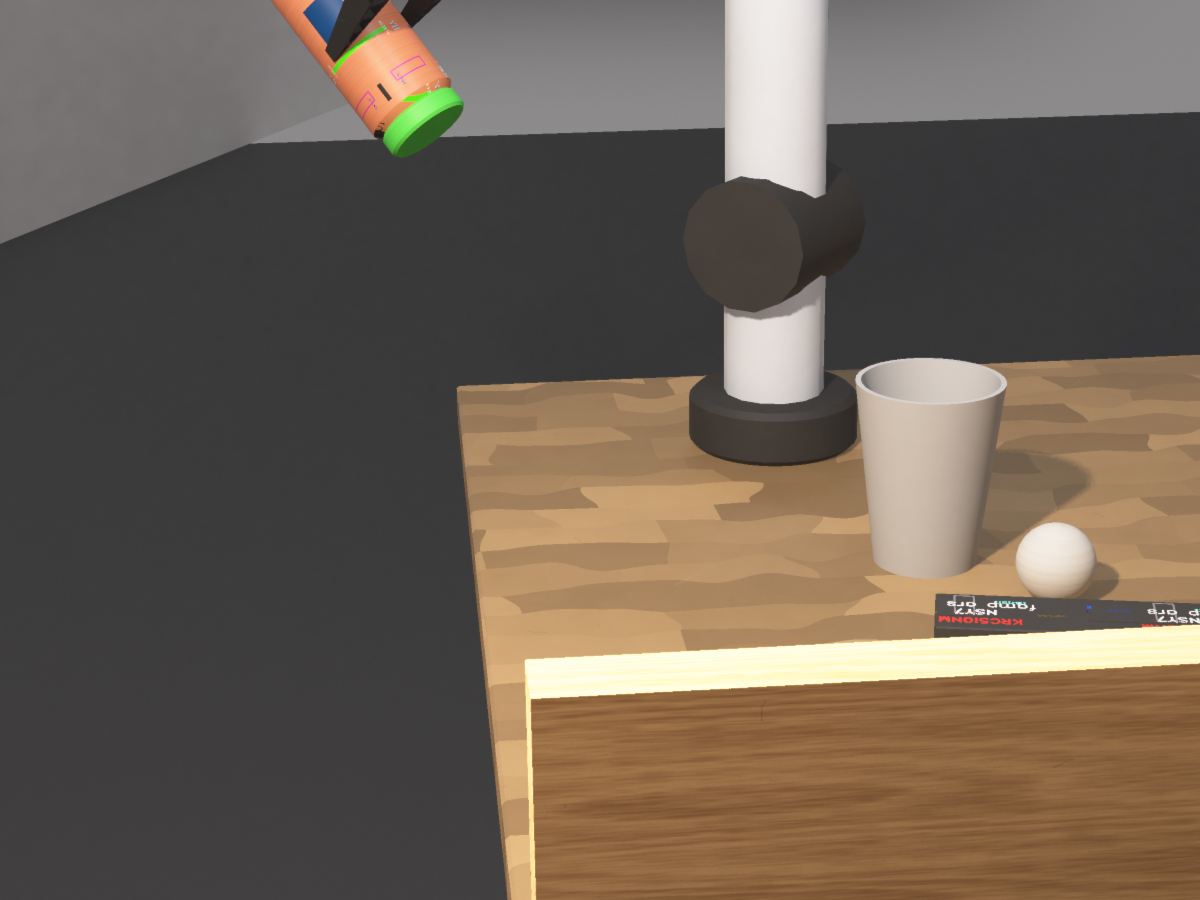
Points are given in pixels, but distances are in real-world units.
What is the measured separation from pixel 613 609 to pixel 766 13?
0.38 meters

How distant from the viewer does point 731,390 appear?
4.803 feet

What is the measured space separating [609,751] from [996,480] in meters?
0.94

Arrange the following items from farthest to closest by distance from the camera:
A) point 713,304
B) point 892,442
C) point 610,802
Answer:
point 713,304, point 892,442, point 610,802

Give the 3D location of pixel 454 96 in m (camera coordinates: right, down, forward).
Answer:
(-0.098, -0.237, 1.546)

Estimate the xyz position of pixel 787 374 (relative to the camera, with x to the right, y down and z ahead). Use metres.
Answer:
(0.117, -0.047, 1.443)

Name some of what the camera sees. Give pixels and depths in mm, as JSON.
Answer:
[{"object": "jar", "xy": [381, 74], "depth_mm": 1531}, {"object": "cup", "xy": [928, 461], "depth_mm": 1240}]

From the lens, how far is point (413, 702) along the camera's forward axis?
2634 mm

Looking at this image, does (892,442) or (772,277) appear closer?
(892,442)

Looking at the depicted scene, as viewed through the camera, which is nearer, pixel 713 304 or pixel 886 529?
pixel 886 529

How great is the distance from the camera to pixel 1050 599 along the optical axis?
115.2cm

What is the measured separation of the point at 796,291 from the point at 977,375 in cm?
16.8

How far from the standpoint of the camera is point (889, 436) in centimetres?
124.3

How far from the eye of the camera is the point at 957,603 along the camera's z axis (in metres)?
1.15

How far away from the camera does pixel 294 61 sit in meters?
5.66

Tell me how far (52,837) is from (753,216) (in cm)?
127.4

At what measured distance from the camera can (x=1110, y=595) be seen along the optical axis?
4.088ft

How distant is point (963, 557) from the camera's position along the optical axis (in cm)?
127.2
